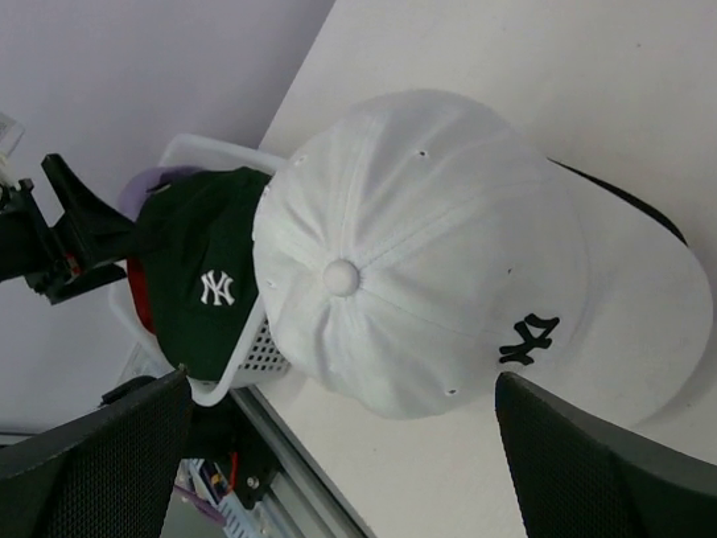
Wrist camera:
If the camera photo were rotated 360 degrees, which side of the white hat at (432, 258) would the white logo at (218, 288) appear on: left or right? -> Left
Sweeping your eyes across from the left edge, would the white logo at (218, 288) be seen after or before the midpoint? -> Before
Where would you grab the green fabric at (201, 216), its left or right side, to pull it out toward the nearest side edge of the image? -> Left
